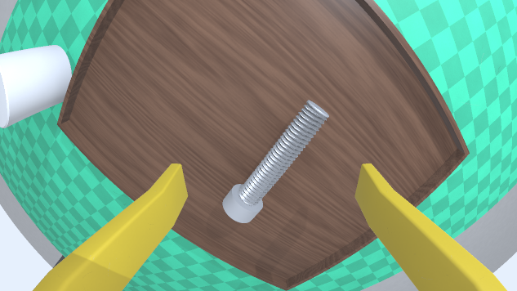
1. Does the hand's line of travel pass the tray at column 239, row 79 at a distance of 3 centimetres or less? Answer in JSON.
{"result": false}
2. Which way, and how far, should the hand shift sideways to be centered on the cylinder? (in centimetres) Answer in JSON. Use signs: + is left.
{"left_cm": 16.4}
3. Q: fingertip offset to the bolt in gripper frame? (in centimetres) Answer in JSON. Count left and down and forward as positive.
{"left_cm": -0.1, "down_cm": -0.5, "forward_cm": 1.3}
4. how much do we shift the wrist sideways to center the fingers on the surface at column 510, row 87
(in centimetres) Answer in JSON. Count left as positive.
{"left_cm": -23.4}
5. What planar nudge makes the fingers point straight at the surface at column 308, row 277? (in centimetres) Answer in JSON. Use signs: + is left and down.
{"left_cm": -3.7, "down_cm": 13.3}
